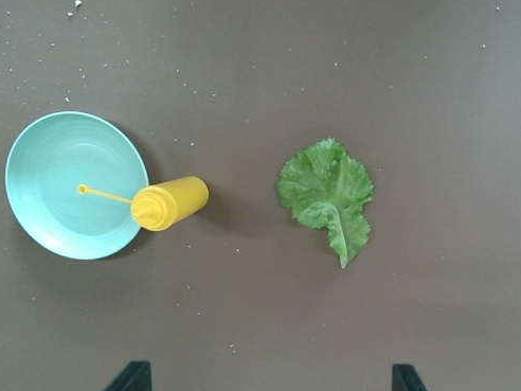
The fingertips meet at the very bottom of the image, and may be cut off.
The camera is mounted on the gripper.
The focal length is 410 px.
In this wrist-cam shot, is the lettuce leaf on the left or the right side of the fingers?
Right
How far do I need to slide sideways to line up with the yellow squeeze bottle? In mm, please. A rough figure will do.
Left by 132 mm
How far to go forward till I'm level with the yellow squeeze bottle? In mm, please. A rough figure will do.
259 mm
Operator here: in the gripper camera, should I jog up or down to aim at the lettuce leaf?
Up
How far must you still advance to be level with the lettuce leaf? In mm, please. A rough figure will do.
390 mm
